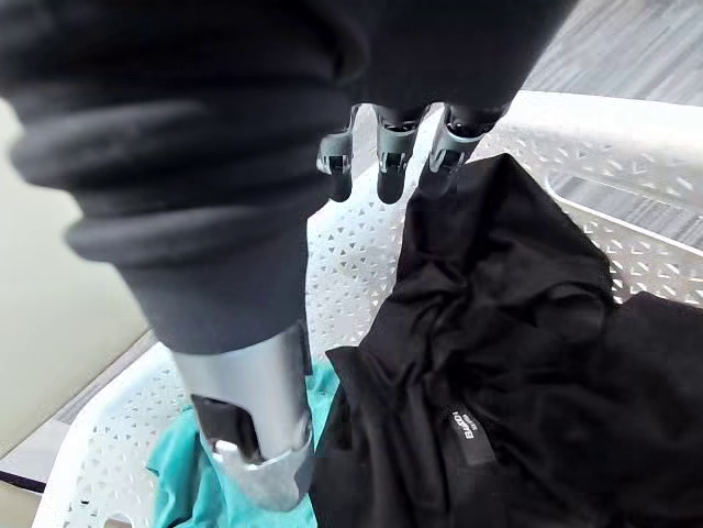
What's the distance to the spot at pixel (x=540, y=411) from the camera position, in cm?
15.4
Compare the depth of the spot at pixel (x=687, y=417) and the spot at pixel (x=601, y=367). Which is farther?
spot at pixel (x=601, y=367)
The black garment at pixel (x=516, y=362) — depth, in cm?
16.6
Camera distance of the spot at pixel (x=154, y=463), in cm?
23.0
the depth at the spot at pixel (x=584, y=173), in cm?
18.0
